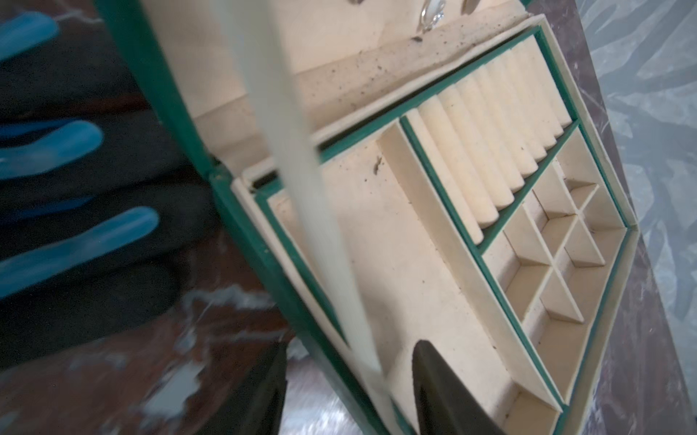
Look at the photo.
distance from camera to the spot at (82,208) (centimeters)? About 8.0 centimeters
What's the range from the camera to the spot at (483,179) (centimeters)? About 12.3 centimeters
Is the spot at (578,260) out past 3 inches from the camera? Yes
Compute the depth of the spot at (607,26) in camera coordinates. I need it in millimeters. About 406 millimeters
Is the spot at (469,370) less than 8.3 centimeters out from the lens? No
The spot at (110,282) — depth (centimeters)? About 8.3 centimeters
